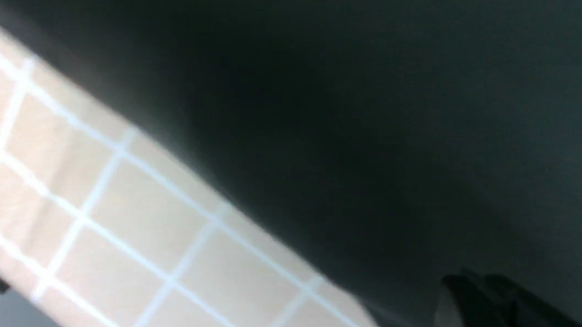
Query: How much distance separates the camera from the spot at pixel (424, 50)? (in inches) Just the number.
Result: 6.3
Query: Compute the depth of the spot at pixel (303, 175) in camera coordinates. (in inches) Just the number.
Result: 7.2
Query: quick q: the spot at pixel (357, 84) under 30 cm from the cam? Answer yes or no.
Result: Yes.
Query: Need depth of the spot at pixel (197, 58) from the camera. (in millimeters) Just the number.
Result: 180
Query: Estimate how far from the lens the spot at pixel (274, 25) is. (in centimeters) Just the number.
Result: 16.9
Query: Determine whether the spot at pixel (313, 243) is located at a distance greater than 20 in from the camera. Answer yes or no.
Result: No.
